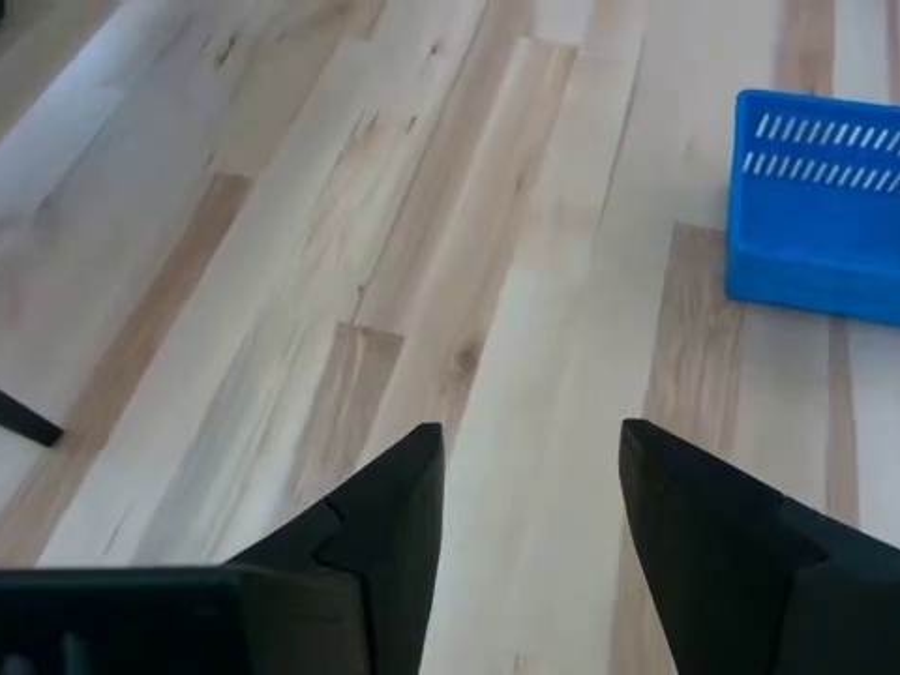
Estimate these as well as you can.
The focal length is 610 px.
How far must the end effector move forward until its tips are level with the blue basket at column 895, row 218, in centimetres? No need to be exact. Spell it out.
Twenty-seven centimetres

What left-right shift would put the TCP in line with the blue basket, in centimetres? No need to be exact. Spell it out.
Twenty-four centimetres right

